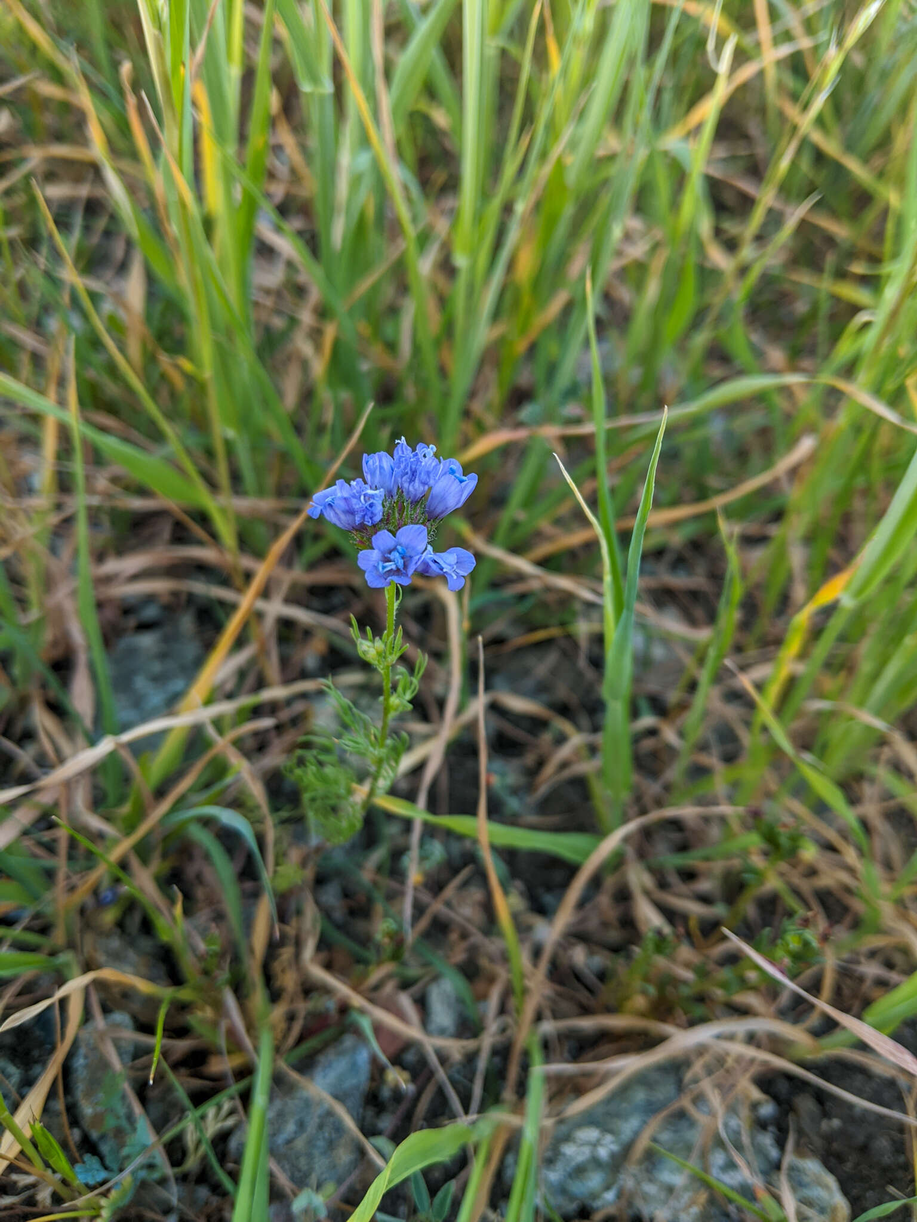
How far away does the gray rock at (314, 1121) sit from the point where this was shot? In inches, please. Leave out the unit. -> 8.2
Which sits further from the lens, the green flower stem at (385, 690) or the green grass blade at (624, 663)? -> green grass blade
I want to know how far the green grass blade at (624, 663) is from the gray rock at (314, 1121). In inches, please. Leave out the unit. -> 4.3
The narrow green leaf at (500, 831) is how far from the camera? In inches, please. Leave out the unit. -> 8.4
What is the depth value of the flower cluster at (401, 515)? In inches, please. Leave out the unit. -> 6.8
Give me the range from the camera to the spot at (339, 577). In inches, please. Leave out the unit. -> 10.6
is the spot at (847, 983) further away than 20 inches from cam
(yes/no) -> No.
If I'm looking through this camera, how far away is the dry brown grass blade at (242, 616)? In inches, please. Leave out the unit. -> 9.0
